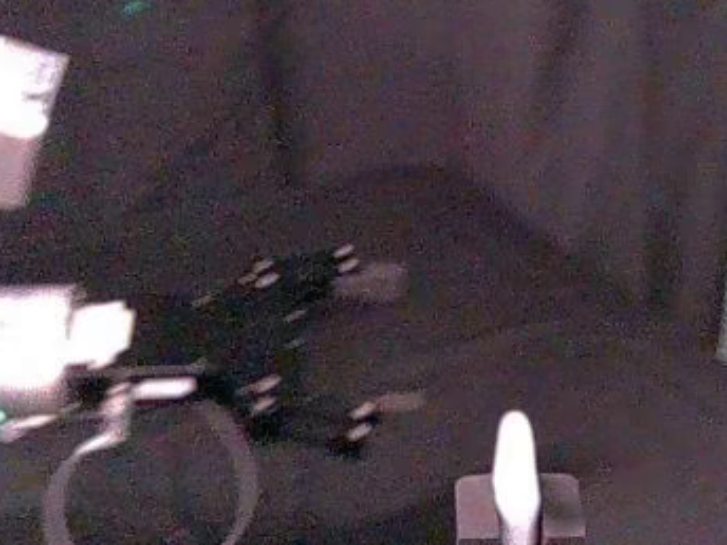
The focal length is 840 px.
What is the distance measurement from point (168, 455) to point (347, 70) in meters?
0.456

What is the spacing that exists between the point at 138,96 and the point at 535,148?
1.348ft

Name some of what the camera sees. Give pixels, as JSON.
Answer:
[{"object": "white spatula", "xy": [514, 470]}]

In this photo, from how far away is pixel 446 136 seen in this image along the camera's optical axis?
2.929 feet

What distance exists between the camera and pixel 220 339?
396 mm

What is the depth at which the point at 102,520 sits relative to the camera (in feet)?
1.554

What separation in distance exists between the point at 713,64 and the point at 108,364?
2.199 feet

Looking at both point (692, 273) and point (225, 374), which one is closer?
point (225, 374)

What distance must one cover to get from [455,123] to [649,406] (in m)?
0.452

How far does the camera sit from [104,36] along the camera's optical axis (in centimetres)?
76.1

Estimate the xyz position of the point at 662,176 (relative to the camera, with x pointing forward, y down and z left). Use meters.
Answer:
(0.880, -0.105, -0.328)

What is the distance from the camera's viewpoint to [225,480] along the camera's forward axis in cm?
49.4

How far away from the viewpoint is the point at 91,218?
0.838 metres

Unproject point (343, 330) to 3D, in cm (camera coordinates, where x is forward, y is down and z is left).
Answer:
(62.8, 4.2, 1.3)

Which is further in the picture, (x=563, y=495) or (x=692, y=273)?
(x=692, y=273)

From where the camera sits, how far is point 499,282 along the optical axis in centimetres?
67.4

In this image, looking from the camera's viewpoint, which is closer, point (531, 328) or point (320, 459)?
point (320, 459)

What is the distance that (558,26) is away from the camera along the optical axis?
824mm
